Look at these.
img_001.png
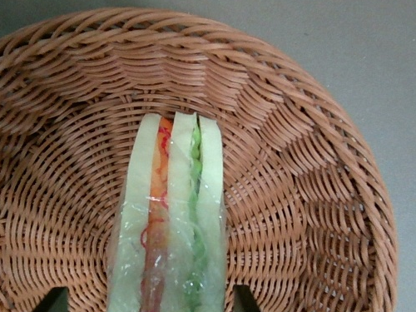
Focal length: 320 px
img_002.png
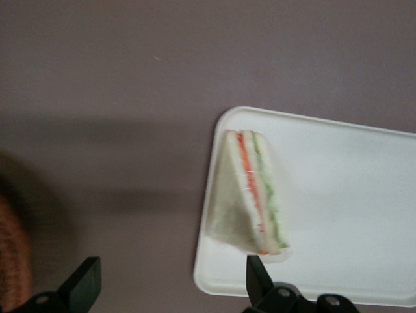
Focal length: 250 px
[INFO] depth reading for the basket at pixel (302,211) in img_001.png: 218 millimeters
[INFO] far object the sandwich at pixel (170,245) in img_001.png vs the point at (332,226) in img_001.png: the point at (332,226) in img_001.png
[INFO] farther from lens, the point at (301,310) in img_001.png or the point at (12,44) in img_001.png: the point at (301,310) in img_001.png
